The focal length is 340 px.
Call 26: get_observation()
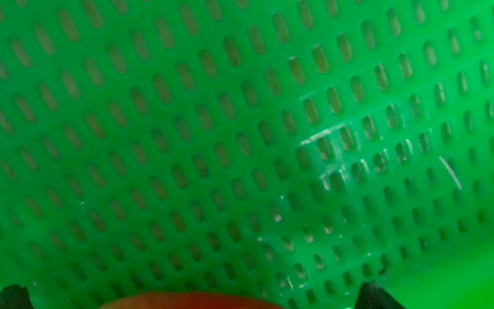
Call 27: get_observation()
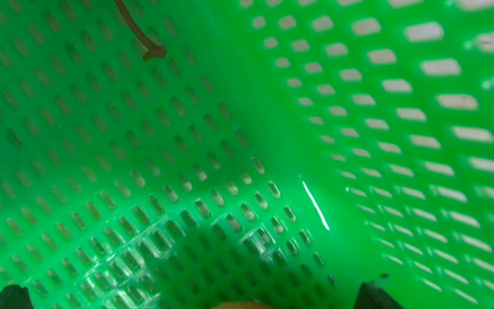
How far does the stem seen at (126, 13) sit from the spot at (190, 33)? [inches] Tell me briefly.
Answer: ~0.9 inches
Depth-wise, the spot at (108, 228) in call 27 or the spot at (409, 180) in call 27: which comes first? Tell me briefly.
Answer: the spot at (409, 180) in call 27
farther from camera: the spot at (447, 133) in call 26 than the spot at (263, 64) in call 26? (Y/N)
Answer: Y
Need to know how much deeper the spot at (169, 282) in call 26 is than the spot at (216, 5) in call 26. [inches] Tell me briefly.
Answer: Just about 1.2 inches.
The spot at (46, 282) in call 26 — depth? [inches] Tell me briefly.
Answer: Close to 4.1 inches.
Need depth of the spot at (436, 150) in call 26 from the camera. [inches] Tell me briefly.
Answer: 4.6 inches or so.
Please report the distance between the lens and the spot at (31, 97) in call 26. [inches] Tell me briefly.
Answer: Roughly 3.2 inches from the viewpoint.
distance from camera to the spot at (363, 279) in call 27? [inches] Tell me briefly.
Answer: Depth: 6.2 inches.
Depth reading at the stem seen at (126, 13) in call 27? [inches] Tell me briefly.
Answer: It's about 4.1 inches away.
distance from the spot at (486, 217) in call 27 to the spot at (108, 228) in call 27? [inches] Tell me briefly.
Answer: The distance is about 4.4 inches.
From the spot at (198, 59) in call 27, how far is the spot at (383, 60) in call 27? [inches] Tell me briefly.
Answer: Roughly 2.5 inches in a straight line.
